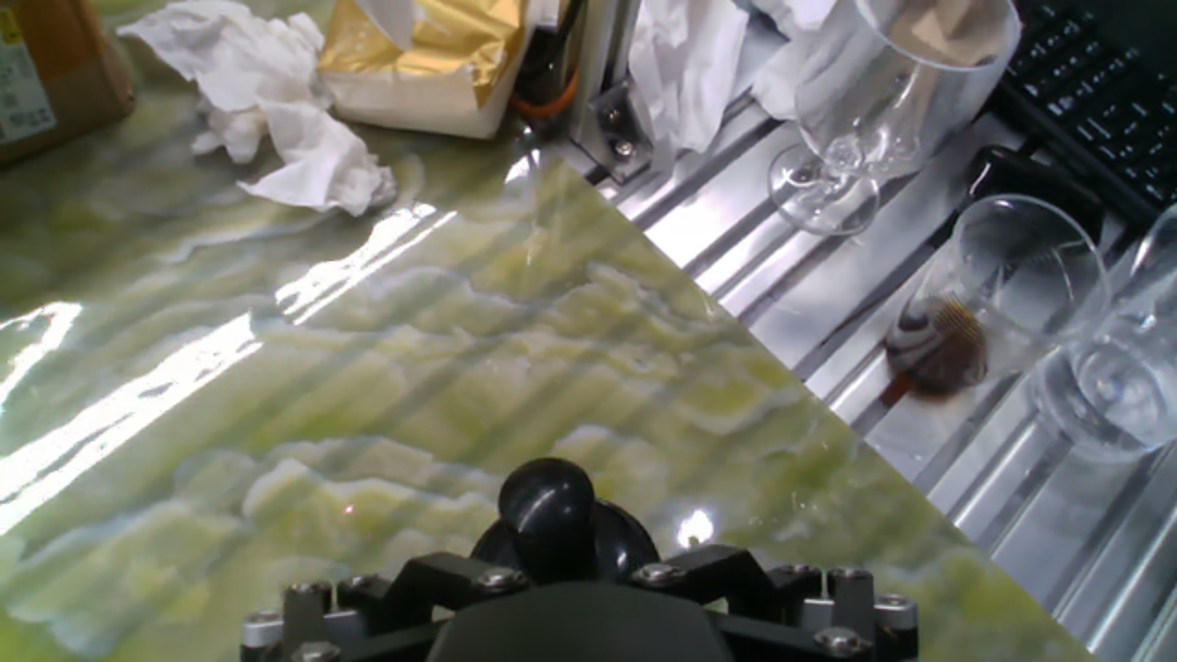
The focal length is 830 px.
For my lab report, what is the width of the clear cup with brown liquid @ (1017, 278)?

From the image, the width of the clear cup with brown liquid @ (1017, 278) is estimated at 6.8 cm.

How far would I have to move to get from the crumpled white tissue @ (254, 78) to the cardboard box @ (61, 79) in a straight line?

The real-world distance between the crumpled white tissue @ (254, 78) and the cardboard box @ (61, 79) is approximately 8.6 cm.

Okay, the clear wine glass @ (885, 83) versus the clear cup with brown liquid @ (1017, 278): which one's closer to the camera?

Of the two, the clear wine glass @ (885, 83) and the clear cup with brown liquid @ (1017, 278), the one nearest the camera is the clear wine glass.

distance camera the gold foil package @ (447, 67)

The range from the camera to the gold foil package @ (447, 67) is 41.6 cm.

